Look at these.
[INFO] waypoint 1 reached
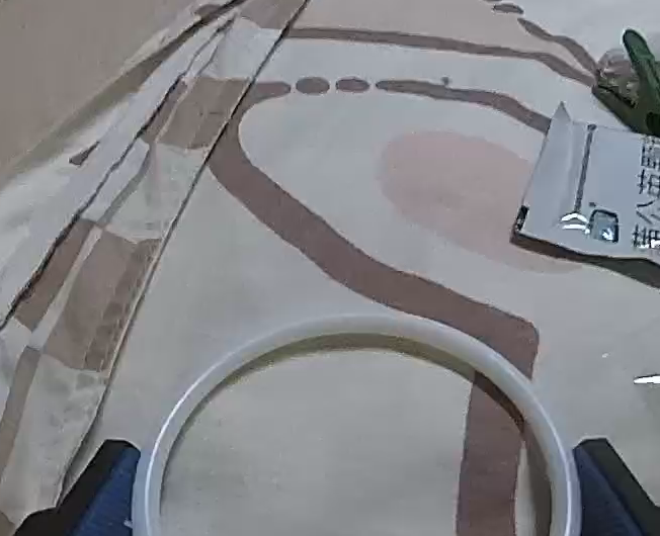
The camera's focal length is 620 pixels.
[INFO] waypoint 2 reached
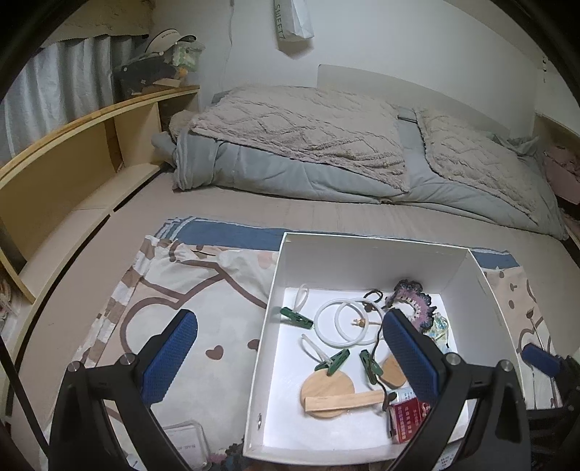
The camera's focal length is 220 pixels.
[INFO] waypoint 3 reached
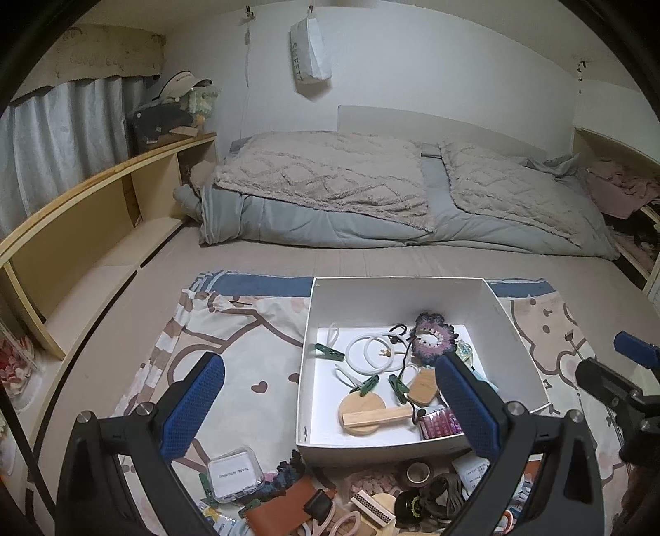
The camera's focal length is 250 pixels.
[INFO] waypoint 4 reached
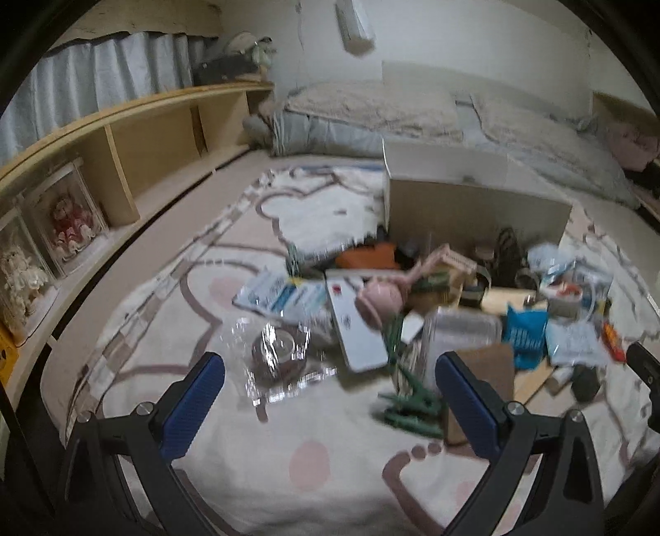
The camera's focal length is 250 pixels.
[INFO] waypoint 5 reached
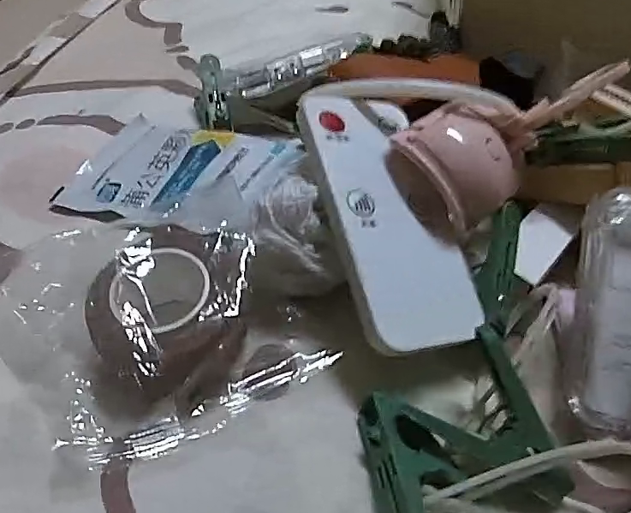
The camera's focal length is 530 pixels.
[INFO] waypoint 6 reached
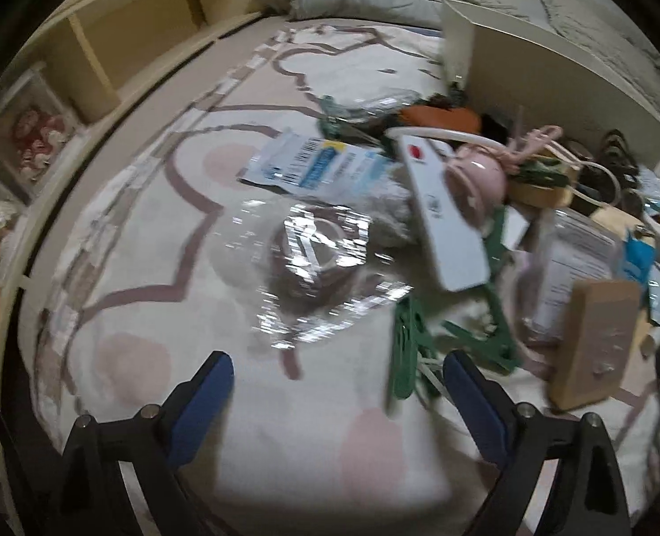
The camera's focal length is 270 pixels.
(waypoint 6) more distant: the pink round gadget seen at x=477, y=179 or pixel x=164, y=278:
Pixel x=164, y=278
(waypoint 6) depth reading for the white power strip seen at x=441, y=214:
12.4 cm
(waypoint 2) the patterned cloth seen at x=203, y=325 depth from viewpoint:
30.9 cm
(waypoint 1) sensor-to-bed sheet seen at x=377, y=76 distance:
21.1 cm
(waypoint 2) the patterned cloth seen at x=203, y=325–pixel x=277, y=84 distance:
98.3 cm
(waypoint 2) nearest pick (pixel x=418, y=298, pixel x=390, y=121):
Pixel x=418, y=298
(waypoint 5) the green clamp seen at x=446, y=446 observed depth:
12.6 cm
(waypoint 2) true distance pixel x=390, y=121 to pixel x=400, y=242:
62.4 cm
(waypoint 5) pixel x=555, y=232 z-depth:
17.9 cm
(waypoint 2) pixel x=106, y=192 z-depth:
57.7 cm
